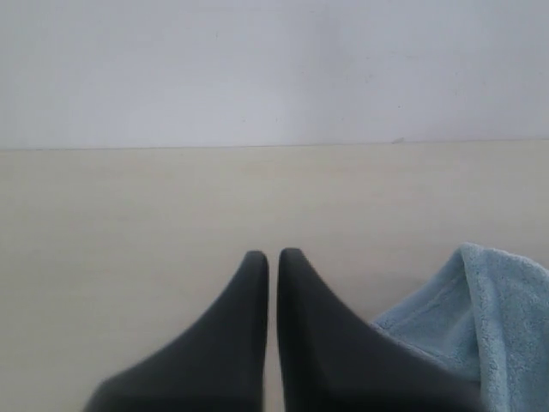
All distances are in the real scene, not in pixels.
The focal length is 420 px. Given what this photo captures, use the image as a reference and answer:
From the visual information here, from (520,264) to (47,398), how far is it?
0.381 metres

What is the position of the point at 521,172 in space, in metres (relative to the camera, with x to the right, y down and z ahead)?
(0.382, -0.022, 0.657)

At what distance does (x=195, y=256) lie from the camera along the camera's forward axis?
44.3 centimetres

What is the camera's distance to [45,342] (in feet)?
1.128

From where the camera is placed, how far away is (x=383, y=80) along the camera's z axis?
0.680 m

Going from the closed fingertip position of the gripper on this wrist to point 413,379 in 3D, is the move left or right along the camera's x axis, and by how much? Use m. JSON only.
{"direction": "right", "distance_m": 0.017}

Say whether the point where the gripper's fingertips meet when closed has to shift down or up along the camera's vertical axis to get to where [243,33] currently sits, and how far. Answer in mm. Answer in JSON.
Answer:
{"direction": "up", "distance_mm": 252}

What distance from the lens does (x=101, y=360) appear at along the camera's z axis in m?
0.331

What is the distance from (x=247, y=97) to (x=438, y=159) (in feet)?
1.066

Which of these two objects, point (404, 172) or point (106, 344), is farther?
point (404, 172)

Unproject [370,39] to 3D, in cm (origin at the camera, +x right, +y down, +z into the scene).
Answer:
(14.7, -22.3, 64.3)

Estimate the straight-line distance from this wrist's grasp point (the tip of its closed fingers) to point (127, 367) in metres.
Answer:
0.257

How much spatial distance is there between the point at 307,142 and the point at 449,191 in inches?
9.39

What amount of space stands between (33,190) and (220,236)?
0.264m

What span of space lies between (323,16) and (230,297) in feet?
1.961

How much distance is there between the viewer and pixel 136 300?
0.386 metres

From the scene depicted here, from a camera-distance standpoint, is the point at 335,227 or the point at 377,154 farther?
the point at 377,154

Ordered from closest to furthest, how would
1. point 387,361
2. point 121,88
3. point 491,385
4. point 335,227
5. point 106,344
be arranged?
point 387,361 → point 491,385 → point 106,344 → point 335,227 → point 121,88

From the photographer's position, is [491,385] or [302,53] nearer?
[491,385]

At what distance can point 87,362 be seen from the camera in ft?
1.077

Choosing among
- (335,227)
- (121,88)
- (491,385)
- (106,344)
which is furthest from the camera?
(121,88)

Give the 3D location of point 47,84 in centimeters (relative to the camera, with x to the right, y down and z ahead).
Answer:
(-31.9, -14.5, 60.4)

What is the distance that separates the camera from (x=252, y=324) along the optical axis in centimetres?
7.6

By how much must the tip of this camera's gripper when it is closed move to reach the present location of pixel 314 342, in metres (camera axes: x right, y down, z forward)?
(0.005, -0.007, -0.050)

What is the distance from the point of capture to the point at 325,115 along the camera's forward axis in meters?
0.695

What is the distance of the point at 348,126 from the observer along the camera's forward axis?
0.712 m

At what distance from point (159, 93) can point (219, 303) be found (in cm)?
59.5
